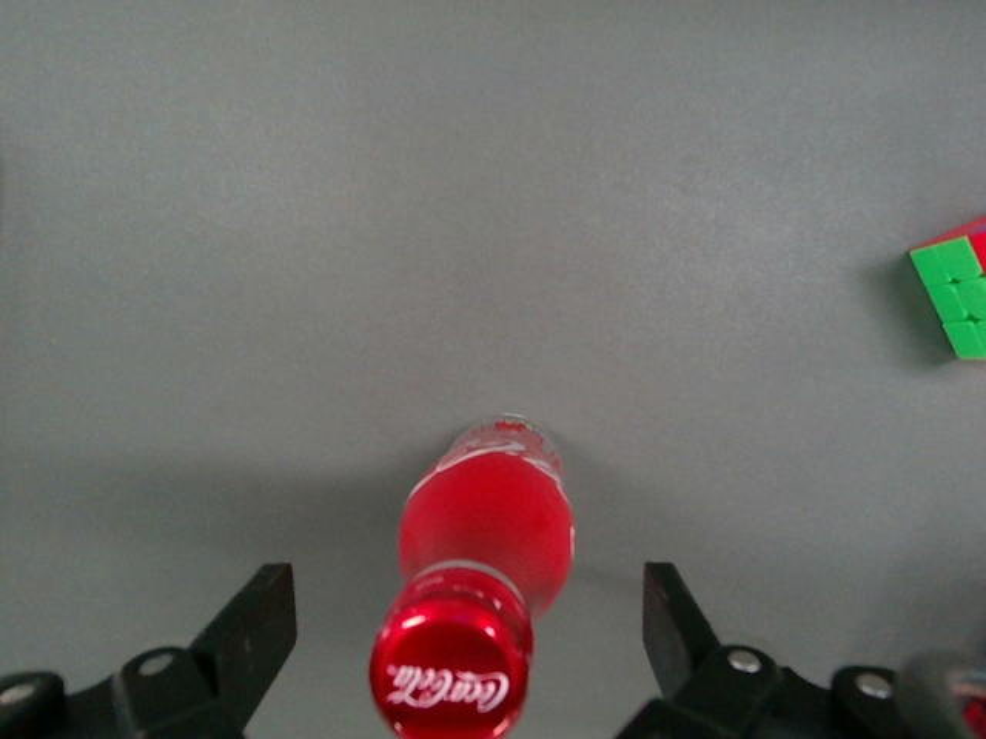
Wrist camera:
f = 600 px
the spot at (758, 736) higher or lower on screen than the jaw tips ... lower
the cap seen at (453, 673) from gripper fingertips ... 5.3 cm
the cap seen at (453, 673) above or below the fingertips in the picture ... below
